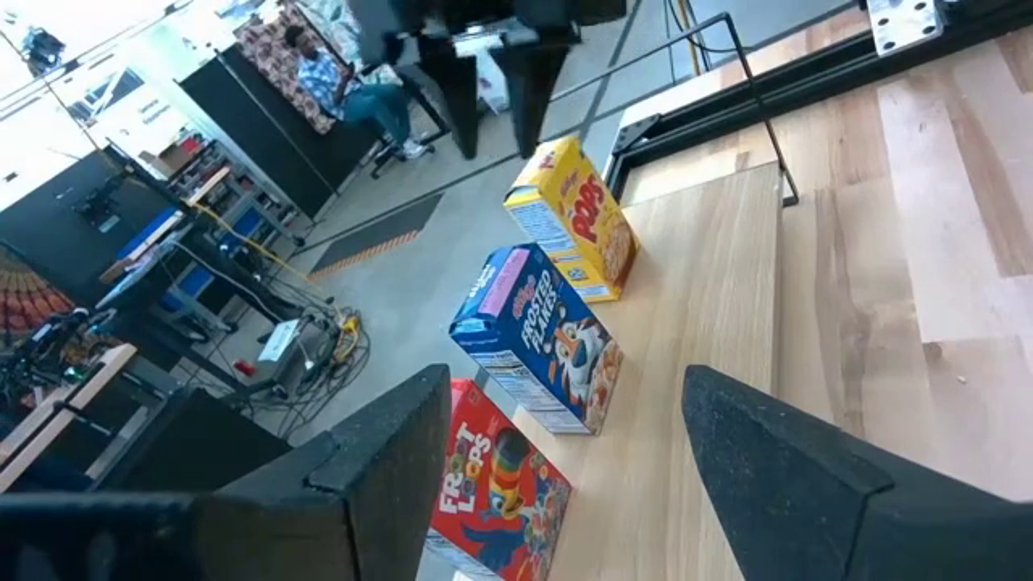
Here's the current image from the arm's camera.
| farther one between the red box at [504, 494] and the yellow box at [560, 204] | yellow box |
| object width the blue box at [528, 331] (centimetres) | 7.8 |
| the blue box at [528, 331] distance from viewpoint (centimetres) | 31.9 |
